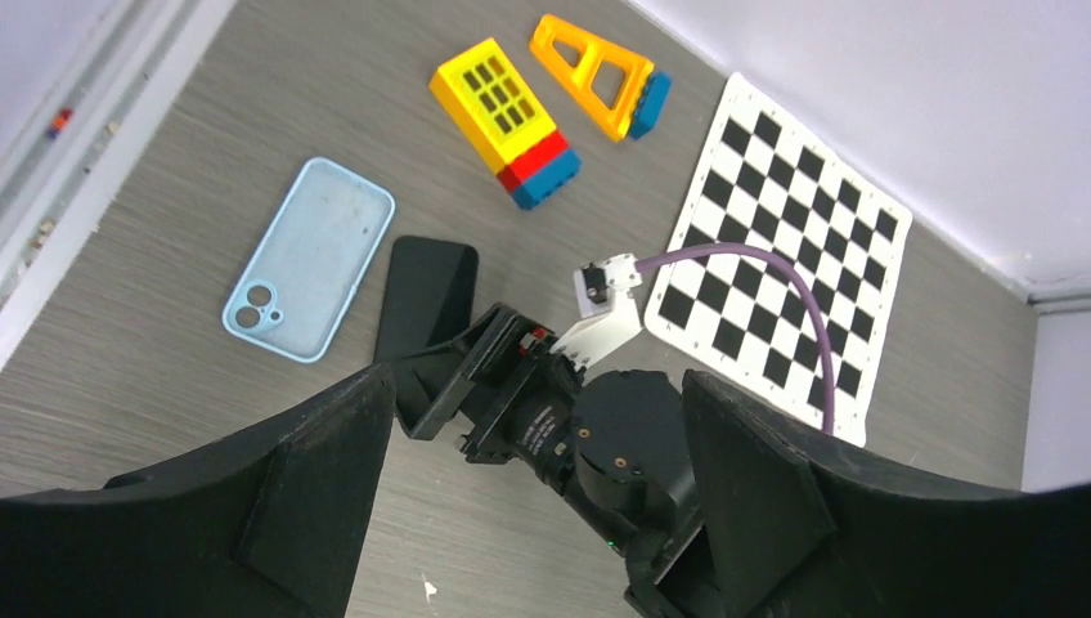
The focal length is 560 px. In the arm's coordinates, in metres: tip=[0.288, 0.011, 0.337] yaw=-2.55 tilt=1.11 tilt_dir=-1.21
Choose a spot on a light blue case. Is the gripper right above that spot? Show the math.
Light blue case: pixel (286, 308)
Spot straight below the gripper: (369, 402)
Offset right in the image ≈ -0.066 m
Offset up in the image ≈ 0.070 m
Image right, in the arm's axes = (cos(yaw), sin(yaw)) = (cos(-2.55), sin(-2.55)) = (-0.830, -0.558)
Image up, in the arm's axes = (-sin(yaw), cos(yaw)) = (0.558, -0.830)
Move = offset right * image right + offset up * image up = -0.066 * (-0.830, -0.558) + 0.070 * (0.558, -0.830) = (0.094, -0.021) m
New position = tip + move = (0.288, 0.011) + (0.094, -0.021) = (0.382, -0.010) m
Length of the move = sqrt(0.094^2 + (-0.021)^2) = 0.096 m
Lined up (within 0.02 m)? 0.096 >= 0.02, so no
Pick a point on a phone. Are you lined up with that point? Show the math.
Phone: pixel (434, 264)
Spot straight below the gripper: (369, 402)
Offset right in the image ≈ 0.045 m
Offset up in the image ≈ 0.115 m
Image right, in the arm's axes = (cos(yaw), sin(yaw)) = (cos(-2.55), sin(-2.55)) = (-0.830, -0.558)
Image up, in the arm's axes = (-sin(yaw), cos(yaw)) = (0.558, -0.830)
Move = offset right * image right + offset up * image up = 0.045 * (-0.830, -0.558) + 0.115 * (0.558, -0.830) = (0.027, -0.121) m
New position = tip + move = (0.288, 0.011) + (0.027, -0.121) = (0.315, -0.110) m
Length of the move = sqrt(0.027^2 + (-0.121)^2) = 0.124 m
Lined up (within 0.02 m)? 0.124 >= 0.02, so no
